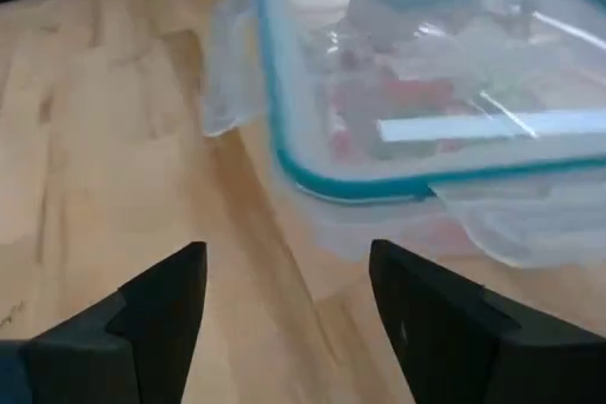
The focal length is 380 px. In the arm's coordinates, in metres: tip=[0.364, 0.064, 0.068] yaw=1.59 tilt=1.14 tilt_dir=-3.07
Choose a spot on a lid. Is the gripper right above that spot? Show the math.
Lid: pixel (445, 80)
Spot straight below the gripper: (300, 354)
Offset right in the image ≈ 0.121 m
Offset up in the image ≈ 0.188 m
Image right, in the arm's axes = (cos(yaw), sin(yaw)) = (cos(1.59), sin(1.59)) = (-0.019, 1.000)
Image up, in the arm's axes = (-sin(yaw), cos(yaw)) = (-1.000, -0.019)
Move = offset right × image right + offset up × image up = 0.121 × (-0.019, 1.000) + 0.188 × (-1.000, -0.019) = (-0.190, 0.117) m
Target = tip + move = (0.364, 0.064) + (-0.190, 0.117) = (0.174, 0.181) m
Distance to move = √((-0.190)² + 0.117²) = 0.223 m
Lined up (within 0.02 m)? 0.223 ≥ 0.02, so no
